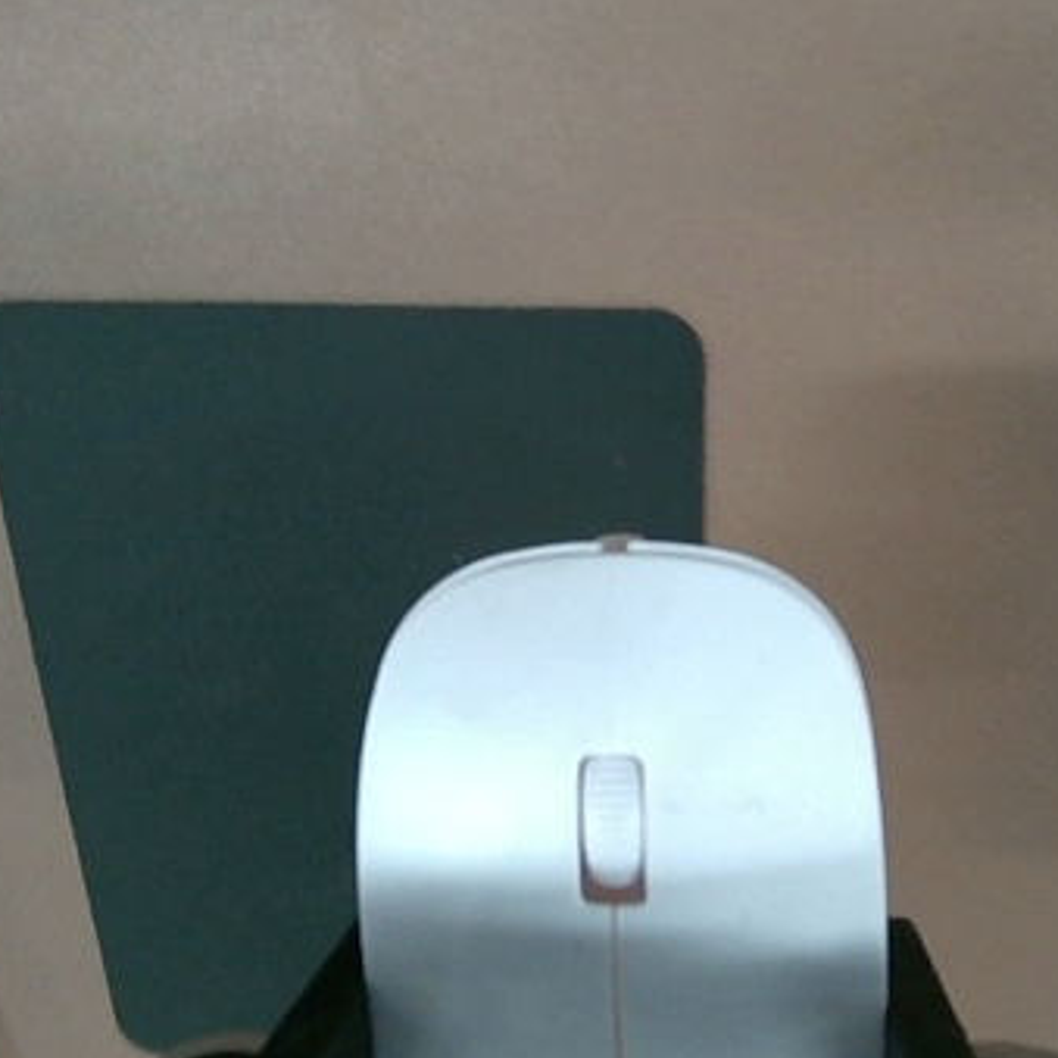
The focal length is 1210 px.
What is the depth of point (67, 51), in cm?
24.1
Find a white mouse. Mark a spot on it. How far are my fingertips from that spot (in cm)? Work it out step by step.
Where the fingertips would meet: pixel (636, 1010), depth ≈ 16.4 cm
White mouse: pixel (622, 822), depth ≈ 12.6 cm
Ahead = object depth − fingertip depth = 12.6 − 16.4 = -3.8 cm
Right of the fingertips ≈ 0.1 cm
Down from the fingertips ≈ -3.4 cm
Total distance = √(ahead² + right² + down²) = √((-3.8)² + 0.1² + (-3.4)²) = 5.1 cm
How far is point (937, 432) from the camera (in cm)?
25.3
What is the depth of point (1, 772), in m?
0.30
